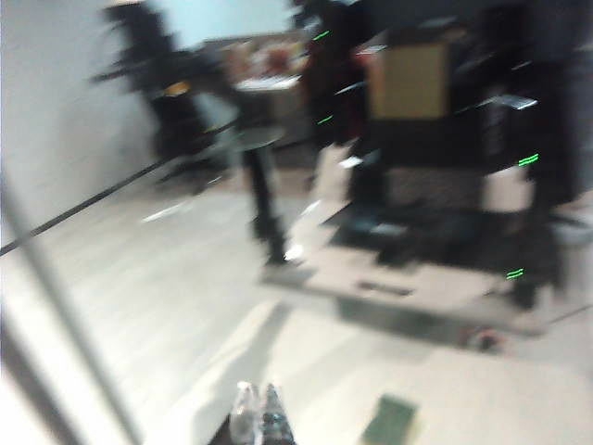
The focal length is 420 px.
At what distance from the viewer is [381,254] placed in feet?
3.80

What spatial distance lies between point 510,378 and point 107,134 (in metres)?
3.41

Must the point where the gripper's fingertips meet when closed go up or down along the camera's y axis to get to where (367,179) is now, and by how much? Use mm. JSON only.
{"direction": "up", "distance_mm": 178}

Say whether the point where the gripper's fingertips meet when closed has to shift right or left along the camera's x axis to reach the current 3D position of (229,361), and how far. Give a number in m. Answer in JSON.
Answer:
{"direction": "left", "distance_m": 0.151}

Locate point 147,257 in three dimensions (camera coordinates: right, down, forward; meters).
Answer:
(-1.005, 0.236, 2.758)

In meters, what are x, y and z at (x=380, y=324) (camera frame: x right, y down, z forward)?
(0.183, 0.241, 0.980)

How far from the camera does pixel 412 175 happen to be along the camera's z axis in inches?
53.63

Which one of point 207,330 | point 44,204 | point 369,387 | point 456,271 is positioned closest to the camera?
point 369,387

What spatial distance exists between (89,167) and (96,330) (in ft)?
5.55

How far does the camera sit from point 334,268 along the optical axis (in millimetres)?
1134

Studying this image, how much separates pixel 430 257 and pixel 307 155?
313.3cm

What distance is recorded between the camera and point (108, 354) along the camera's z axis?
1980 mm

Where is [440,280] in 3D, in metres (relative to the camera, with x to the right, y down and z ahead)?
(0.339, 0.145, 1.032)

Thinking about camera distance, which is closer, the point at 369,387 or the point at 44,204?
the point at 369,387

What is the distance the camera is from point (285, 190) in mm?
3523

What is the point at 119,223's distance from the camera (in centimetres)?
325.4

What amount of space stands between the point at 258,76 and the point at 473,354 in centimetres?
356.3

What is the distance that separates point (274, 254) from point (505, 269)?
1.922 ft

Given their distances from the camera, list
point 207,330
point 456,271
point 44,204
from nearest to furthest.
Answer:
point 456,271 < point 207,330 < point 44,204

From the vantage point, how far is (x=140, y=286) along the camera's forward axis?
8.088 ft

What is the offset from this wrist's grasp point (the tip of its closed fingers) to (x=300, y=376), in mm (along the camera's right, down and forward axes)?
(7, 284, 776)

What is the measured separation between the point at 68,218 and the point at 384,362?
3236mm

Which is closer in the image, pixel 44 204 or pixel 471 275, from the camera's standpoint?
pixel 471 275

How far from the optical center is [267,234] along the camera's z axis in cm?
112.9

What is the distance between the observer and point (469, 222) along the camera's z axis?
3.891ft

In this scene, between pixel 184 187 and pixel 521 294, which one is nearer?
pixel 521 294

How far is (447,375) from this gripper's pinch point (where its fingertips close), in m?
0.83
